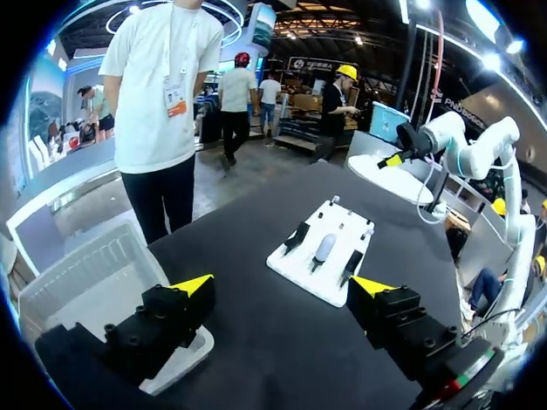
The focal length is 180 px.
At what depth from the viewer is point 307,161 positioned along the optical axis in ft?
9.55

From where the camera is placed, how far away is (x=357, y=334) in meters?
0.20

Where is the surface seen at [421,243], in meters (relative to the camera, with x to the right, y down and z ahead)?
(0.452, 0.115, 0.417)

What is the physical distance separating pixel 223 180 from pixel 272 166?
31.29 inches

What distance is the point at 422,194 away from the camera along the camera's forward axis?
850mm

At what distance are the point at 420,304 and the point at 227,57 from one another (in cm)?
535.4

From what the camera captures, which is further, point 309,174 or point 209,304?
point 309,174

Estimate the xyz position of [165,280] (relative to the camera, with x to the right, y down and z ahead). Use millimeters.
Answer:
(-121, 82, 165)

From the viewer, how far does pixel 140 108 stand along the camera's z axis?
1.242ft

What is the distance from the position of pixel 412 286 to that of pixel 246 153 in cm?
288.5

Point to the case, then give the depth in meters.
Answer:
(325,249), 0.290 meters

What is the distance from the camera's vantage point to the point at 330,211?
476mm

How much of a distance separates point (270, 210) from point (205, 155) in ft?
8.32

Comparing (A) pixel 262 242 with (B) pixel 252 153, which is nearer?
(A) pixel 262 242

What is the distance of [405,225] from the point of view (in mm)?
490

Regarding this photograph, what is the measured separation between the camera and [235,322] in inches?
8.07

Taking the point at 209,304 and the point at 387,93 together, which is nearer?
the point at 209,304

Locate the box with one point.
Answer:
(90, 276)

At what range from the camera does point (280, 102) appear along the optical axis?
3.53m
